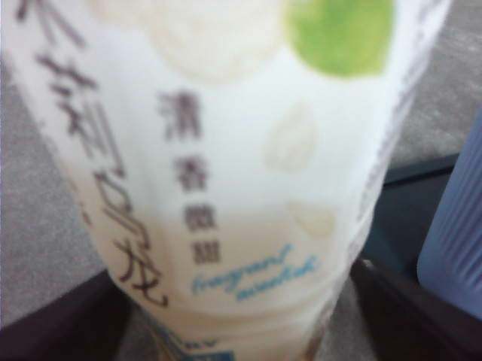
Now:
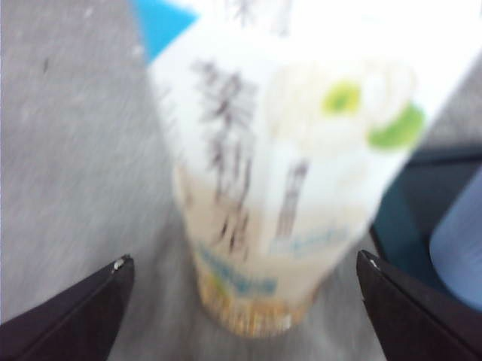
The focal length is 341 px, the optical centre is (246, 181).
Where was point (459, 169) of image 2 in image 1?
[426, 185]
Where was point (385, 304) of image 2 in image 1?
on the gripper
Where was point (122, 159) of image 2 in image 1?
[47, 229]
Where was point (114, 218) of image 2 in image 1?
[36, 303]
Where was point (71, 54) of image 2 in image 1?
out of view
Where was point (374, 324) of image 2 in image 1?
on the gripper
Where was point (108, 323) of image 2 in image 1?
on the gripper
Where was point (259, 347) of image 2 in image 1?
out of view
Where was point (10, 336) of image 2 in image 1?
on the gripper
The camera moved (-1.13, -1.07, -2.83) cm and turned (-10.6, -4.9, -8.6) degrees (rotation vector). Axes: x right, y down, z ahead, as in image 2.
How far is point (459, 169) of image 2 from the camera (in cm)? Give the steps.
Same point in image 1: (426, 185)
Lens distortion: small
Without the rotation = (426, 185) rotated by (10.6, 4.9, 8.6) degrees = (469, 151)
Parallax in y = 151 - 169 = -18 px
Pixels from centre = 151 - 181 = -30 px
Depth = (focal length · move down - pixels from centre · move ahead) / parallax = (341 · (-1.07) - (-30) · (-2.83)) / (-18) = (-364.87 - 84.9) / (-18) = -449.77 / (-18) = 25.0 cm
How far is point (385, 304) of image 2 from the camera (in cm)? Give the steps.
Same point in image 1: it moves with the camera, so can't triangulate
Depth ≈ 10.1 cm
